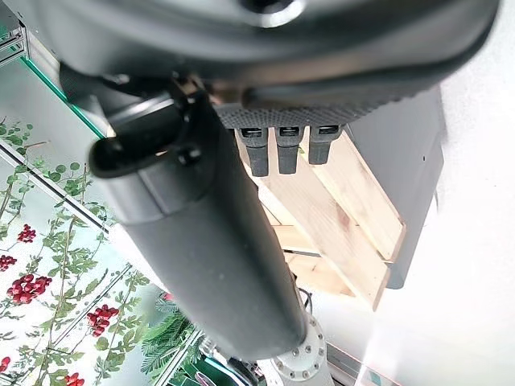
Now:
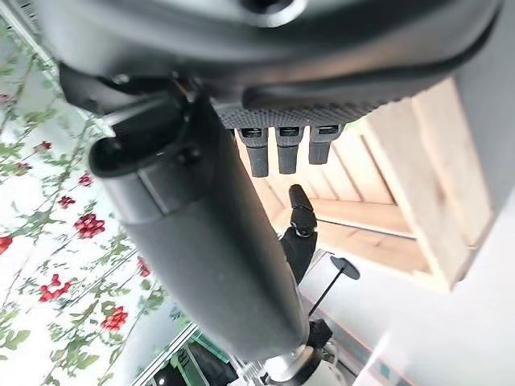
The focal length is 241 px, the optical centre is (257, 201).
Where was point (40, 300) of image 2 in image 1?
out of view
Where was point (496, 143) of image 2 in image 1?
[403, 158]
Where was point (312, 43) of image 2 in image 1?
on the gripper
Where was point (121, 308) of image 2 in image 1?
[75, 376]
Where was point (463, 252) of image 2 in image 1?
[382, 267]
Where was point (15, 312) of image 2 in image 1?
out of view
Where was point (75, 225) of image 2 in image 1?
[10, 290]
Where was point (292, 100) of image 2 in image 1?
on the gripper
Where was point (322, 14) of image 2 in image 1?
on the gripper
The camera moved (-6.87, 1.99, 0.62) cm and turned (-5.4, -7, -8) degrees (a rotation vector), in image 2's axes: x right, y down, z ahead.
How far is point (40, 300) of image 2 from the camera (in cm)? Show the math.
Match in image 1: out of view, so can't triangulate
Depth: about 78.3 cm
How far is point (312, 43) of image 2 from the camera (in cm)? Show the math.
Match in image 1: it moves with the camera, so can't triangulate
Depth: about 4.4 cm
